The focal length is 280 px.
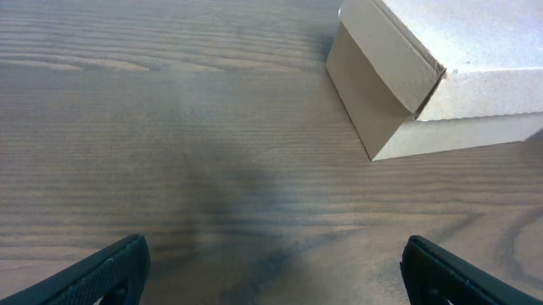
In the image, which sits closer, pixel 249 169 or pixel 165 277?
pixel 165 277

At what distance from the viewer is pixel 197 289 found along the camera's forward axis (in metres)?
0.17

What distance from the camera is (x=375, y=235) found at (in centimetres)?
21.3

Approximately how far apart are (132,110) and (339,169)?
0.630 ft

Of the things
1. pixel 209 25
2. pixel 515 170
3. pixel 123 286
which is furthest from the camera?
pixel 209 25

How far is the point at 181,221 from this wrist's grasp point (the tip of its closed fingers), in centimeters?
12.2

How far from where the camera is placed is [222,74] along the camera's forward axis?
28.9 cm

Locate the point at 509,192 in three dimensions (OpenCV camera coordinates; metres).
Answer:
(0.222, 0.038, 0.257)

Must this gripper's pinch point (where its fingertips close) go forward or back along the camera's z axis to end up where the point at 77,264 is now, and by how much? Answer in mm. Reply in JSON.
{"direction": "back", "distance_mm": 24}

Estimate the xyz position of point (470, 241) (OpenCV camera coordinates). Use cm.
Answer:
(16.0, 7.3, 22.2)

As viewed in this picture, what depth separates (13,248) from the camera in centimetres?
17.2

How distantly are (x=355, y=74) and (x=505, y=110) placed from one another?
0.397ft

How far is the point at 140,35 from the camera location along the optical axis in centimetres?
30.5

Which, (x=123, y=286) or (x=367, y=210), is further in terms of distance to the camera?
(x=367, y=210)

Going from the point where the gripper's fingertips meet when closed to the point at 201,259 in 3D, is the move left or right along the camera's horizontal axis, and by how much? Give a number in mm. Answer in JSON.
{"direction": "left", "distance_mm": 48}

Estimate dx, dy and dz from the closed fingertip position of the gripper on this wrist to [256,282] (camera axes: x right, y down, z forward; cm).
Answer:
(-1.0, 5.3, 8.7)

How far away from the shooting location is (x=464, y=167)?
267 millimetres

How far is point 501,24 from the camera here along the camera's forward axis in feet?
0.71

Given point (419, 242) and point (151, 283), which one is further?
point (151, 283)

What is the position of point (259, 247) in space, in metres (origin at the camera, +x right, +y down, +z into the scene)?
(-0.010, 0.067, 0.195)

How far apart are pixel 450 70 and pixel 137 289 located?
19.4 cm

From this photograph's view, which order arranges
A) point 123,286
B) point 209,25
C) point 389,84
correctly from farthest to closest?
1. point 209,25
2. point 389,84
3. point 123,286

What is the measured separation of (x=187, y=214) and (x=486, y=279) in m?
0.18

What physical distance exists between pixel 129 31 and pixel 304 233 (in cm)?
28.6

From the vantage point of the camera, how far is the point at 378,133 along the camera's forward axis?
239mm

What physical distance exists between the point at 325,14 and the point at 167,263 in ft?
1.21

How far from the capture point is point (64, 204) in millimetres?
192
